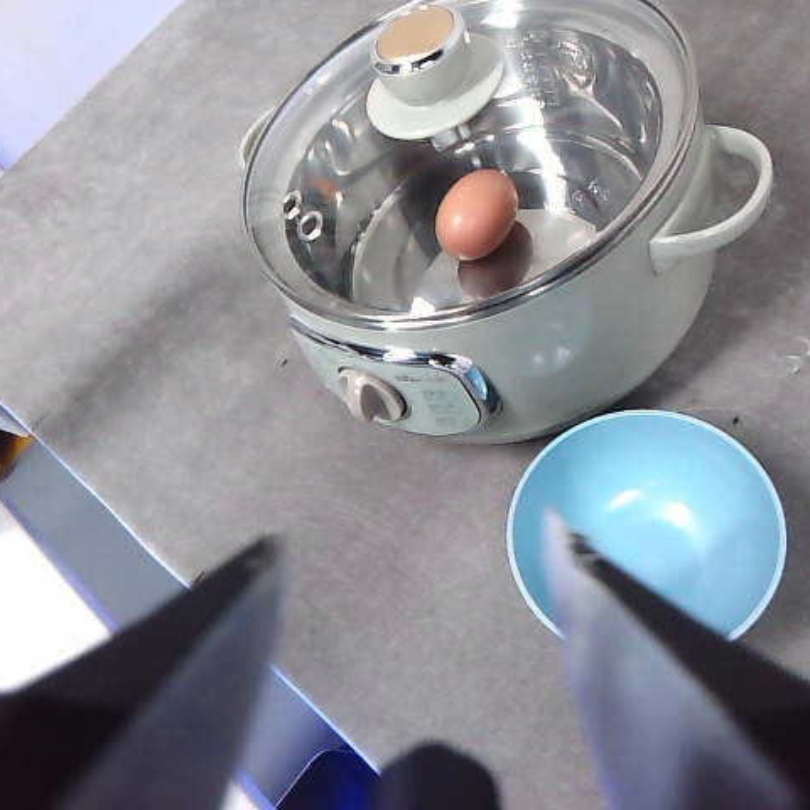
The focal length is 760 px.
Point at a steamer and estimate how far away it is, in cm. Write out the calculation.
Position in the image: (577, 336)
Edges: (303, 349), (695, 65)
Apparent size = √((695 − 303)² + (349 − 65)²) = 484 px
Real size ≈ 22.5 cm
Depth = focal length × real size / apparent size = 760 × 22.5 / 484 = 35.3 cm
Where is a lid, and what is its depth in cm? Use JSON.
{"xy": [577, 103], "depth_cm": 42.2}
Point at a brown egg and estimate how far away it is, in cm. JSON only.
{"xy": [476, 211], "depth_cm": 42.6}
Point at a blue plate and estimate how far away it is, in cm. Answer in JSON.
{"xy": [648, 523], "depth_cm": 38.7}
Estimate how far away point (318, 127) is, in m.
0.44
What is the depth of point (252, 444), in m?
0.51
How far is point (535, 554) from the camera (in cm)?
37.8
